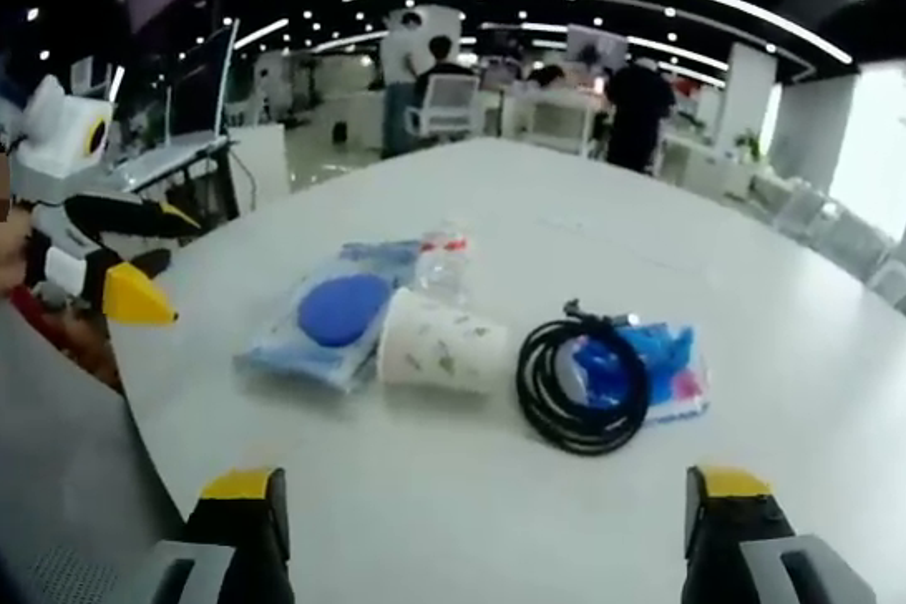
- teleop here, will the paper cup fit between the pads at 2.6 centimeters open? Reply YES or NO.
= NO
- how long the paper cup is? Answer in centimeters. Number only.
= 8.1
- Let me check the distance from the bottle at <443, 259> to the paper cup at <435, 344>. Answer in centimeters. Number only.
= 11.2
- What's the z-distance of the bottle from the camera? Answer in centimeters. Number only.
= 31.1
